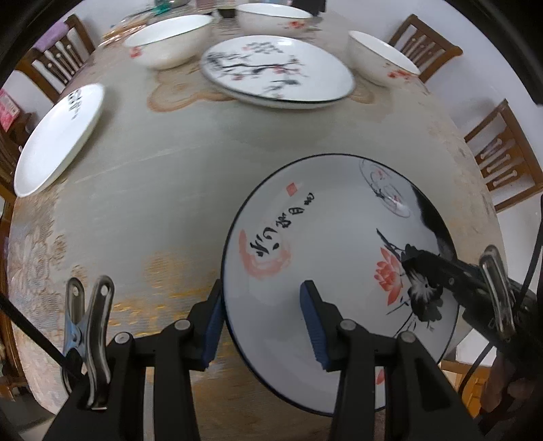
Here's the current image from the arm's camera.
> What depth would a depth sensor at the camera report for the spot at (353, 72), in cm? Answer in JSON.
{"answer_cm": 23.7}
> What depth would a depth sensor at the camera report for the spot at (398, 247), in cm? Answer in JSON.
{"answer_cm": 13.7}
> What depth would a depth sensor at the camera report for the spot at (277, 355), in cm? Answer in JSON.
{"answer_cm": 10.5}
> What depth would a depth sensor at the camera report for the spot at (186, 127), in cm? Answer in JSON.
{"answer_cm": 17.3}
